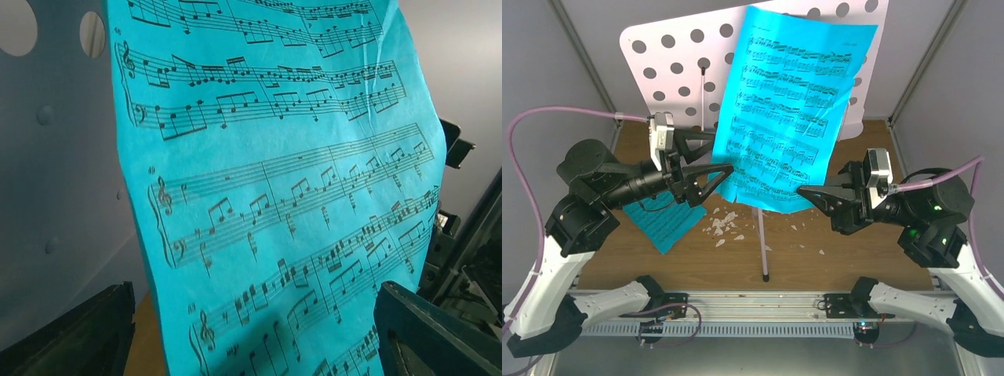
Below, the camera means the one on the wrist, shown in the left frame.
Comparing how far the spot at <87, 116> and the spot at <208, 183> are from the camera, the farther is the spot at <87, 116>.
The distance between the camera and the spot at <345, 50> comes out to 6.5 inches.
Of the spot at <93, 55> and the page at <274, 180>, the more remote from the camera is the spot at <93, 55>.
Looking at the spot at <197, 289> and the spot at <340, 185>, the one further back is the spot at <340, 185>.
The distance between the camera and the spot at <60, 13> comes out to 4.5 inches.
The actual distance between the page at <274, 180> and the spot at <208, 183> is close to 1.0 inches.
